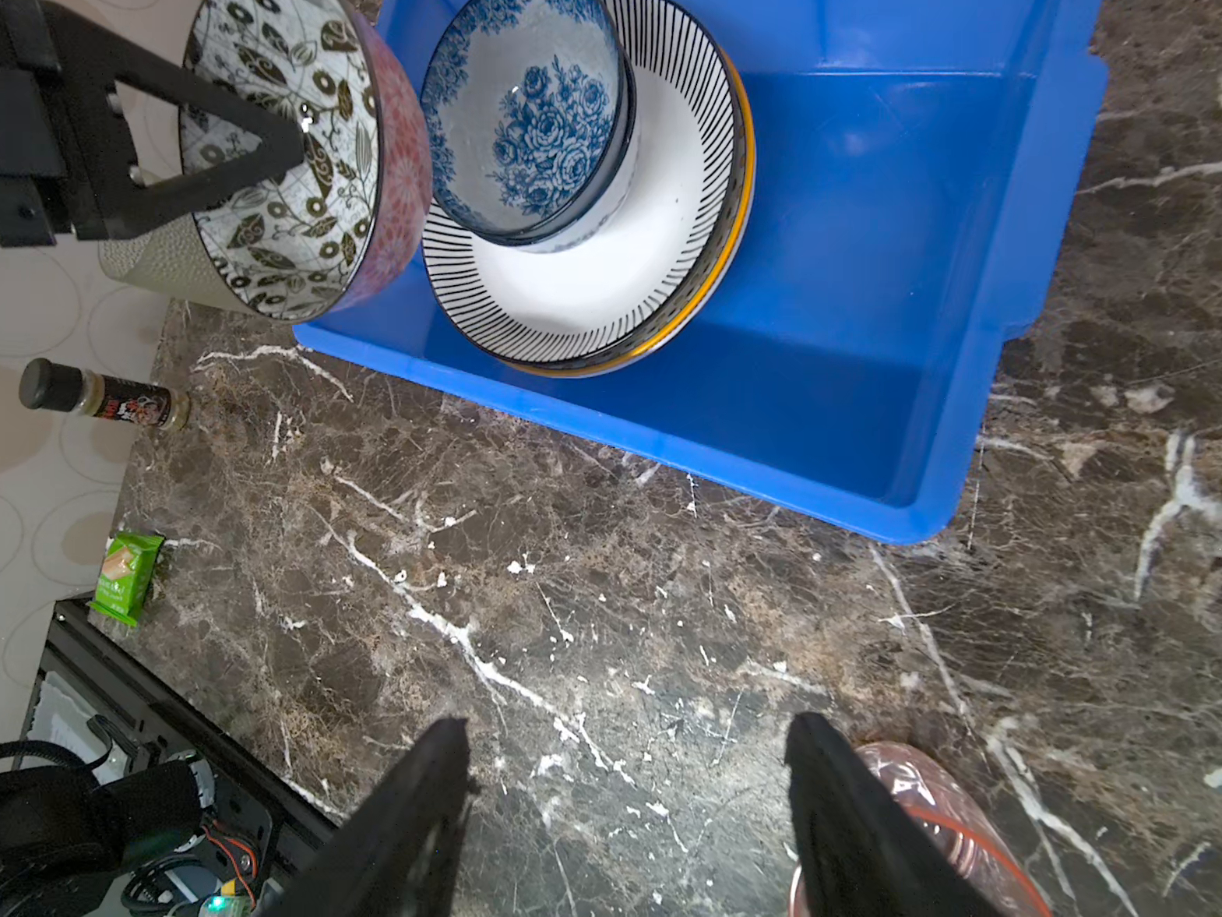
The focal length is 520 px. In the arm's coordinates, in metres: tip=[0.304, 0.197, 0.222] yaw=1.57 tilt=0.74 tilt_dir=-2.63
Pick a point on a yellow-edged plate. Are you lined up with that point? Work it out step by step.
Yellow-edged plate: pixel (740, 224)
Spot straight below the gripper: (780, 603)
Error right in the image ≈ -0.003 m
Error up in the image ≈ 0.178 m
Image right, in the arm's axes = (cos(yaw), sin(yaw)) = (cos(1.57), sin(1.57)) = (0.001, 1.000)
Image up, in the arm's axes = (-sin(yaw), cos(yaw)) = (-1.000, 0.001)
Move = error right · image right + error up · image up = -0.003 · (0.001, 1.000) + 0.178 · (-1.000, 0.001) = (-0.178, -0.003) m
Goal = tip + move = (0.304, 0.197) + (-0.178, -0.003) = (0.126, 0.194) m
Length of the move = √((-0.178)² + (-0.003)²) = 0.178 m
Lined up (within 0.02 m)? 0.178 ≥ 0.02, so no
